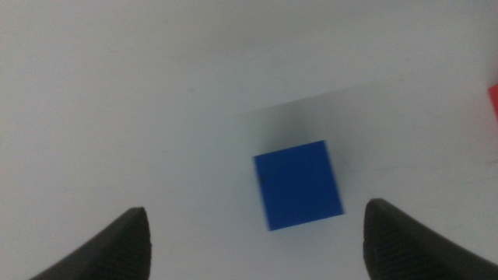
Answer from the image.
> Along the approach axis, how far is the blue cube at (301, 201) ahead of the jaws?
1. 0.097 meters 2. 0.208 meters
1.
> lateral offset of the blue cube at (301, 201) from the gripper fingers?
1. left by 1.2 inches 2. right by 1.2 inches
2.
